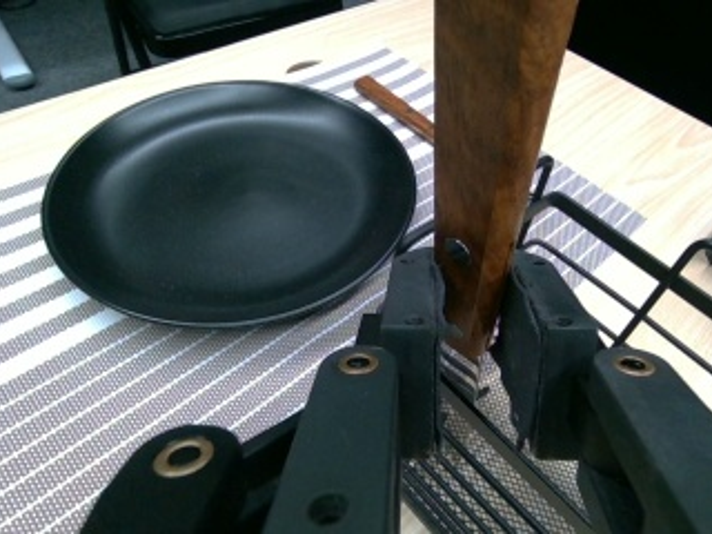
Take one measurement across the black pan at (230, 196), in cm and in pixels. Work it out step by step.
Real span ~ 20.5 cm
Edges: (43, 204), (412, 204)
Span in pixels = 412 - 43 = 369 px
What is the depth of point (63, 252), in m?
0.246
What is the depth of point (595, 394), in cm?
7.0
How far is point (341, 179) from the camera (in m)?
0.328
